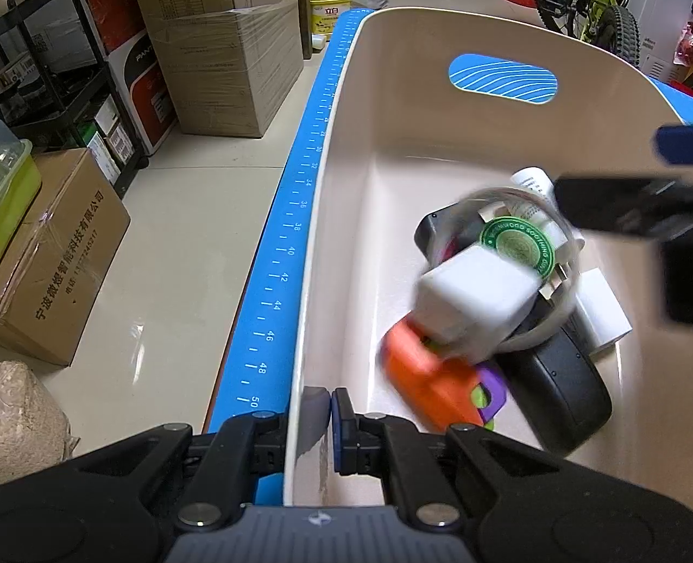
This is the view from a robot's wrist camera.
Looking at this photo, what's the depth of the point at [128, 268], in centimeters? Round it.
~79 cm
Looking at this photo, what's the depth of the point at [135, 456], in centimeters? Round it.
~7 cm
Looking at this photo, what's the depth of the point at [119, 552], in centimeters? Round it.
~4 cm
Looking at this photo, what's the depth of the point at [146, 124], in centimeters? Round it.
~91 cm
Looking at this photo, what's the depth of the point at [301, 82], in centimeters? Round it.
~112 cm
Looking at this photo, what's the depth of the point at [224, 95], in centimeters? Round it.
~88 cm
